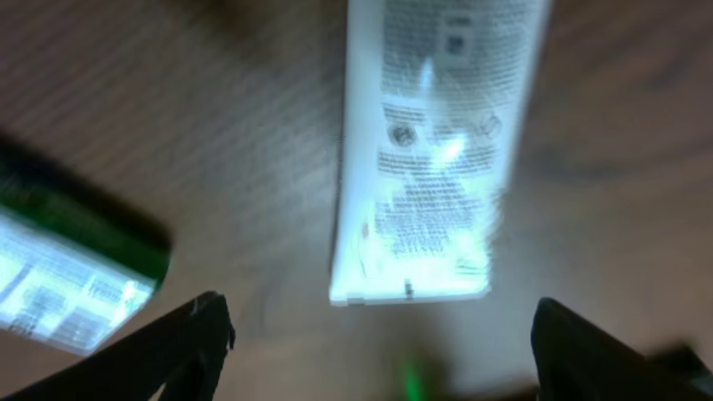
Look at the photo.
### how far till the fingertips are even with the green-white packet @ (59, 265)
4.0 cm.

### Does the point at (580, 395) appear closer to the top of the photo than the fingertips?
No.

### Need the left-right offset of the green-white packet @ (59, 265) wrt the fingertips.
11.4 cm to the left.

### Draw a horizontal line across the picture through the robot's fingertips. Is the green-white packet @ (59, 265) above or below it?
Above.

